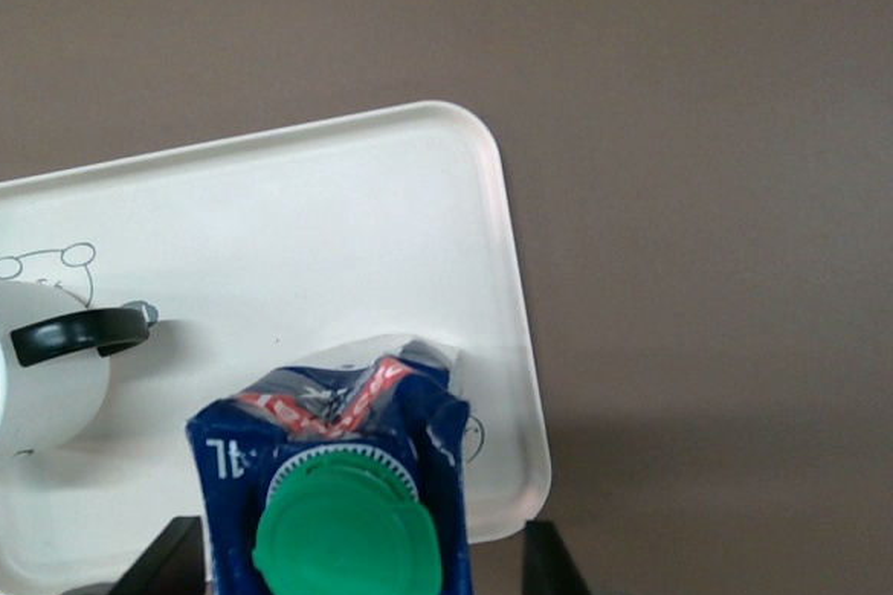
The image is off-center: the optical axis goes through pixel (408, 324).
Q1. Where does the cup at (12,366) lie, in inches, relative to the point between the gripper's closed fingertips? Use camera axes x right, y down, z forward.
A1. (-5.8, -1.7, 2.8)

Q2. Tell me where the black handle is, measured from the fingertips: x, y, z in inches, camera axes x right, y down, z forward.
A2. (-4.7, -2.3, 3.9)

